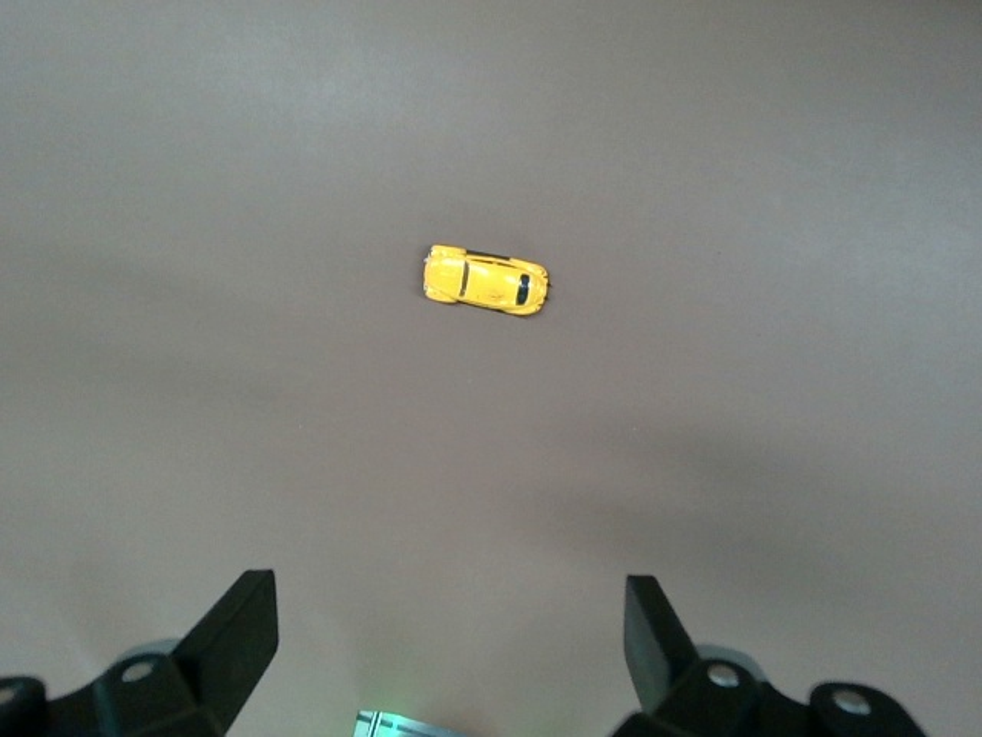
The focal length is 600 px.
**Question:** Please tell me how long the car at x=458, y=275 is.
**Answer:** About 4.2 inches

**Question:** Hey, how wide's the car at x=458, y=275?
**Answer:** About 1.8 inches

**Question:** How much distance separates the camera from the car at x=458, y=275?
**Answer:** About 19.8 inches

